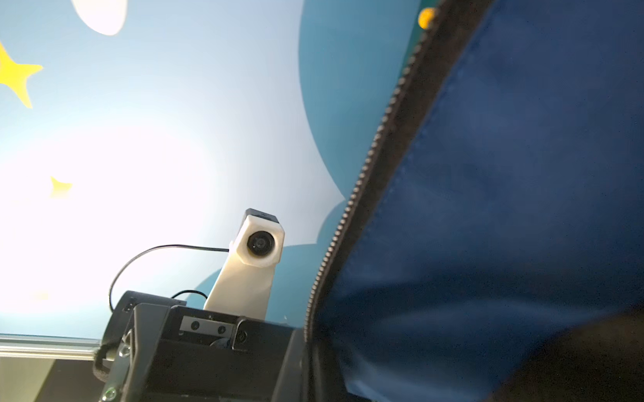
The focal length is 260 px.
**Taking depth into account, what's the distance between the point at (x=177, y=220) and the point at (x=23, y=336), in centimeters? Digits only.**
44.6

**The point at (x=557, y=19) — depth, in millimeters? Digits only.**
46

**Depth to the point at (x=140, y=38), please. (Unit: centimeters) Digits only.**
43.5

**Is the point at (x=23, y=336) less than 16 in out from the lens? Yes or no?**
No

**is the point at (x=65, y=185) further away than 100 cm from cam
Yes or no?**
No

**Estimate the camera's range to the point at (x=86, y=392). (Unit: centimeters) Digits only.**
57.8

